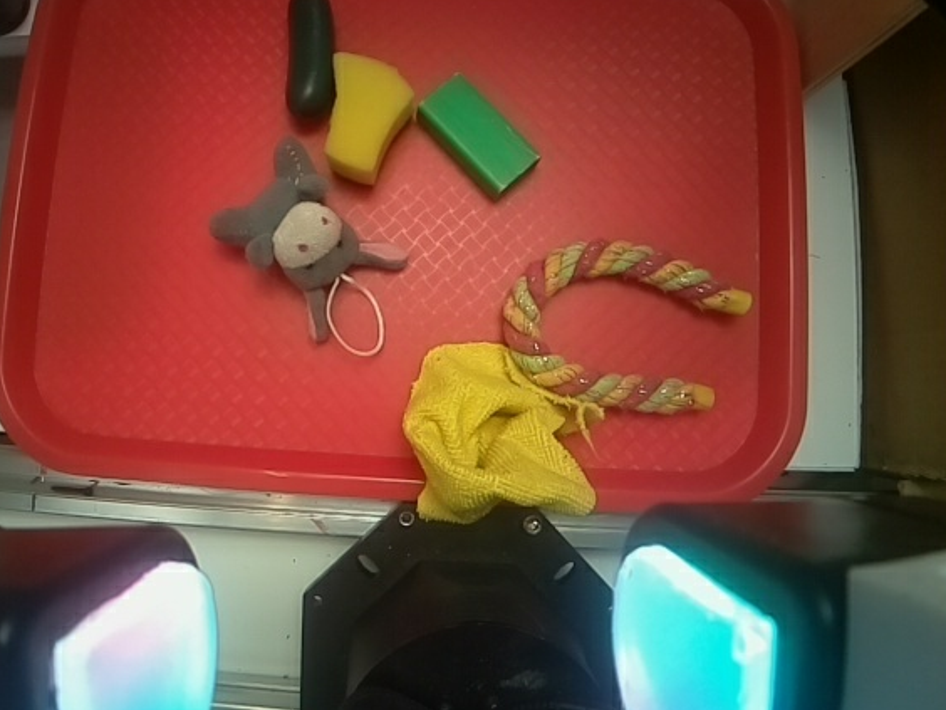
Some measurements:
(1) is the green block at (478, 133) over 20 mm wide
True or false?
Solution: True.
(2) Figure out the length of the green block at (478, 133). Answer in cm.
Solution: About 6.2 cm, I think.
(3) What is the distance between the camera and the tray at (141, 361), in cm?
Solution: 28.3 cm, roughly.
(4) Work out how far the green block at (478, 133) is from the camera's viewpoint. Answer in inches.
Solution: 10.7 in, roughly.
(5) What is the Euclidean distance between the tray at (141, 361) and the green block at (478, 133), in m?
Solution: Best guess: 0.206 m.
